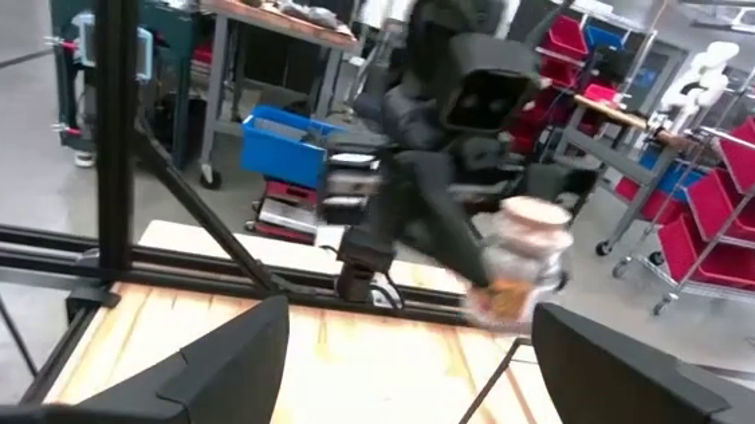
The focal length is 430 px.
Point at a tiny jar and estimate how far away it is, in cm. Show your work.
Location: (526, 243)
Edge pixels: (498, 329), (542, 201)
Apparent size = sqrt((542 - 498)^2 + (329 - 201)^2) = 135 px
Physical size ≈ 6.6 cm
Depth = focal length * physical size / apparent size = 430 * 6.6 / 135 = 21.0 cm
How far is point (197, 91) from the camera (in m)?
2.76
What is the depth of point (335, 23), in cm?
238.4
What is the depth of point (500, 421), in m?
0.62
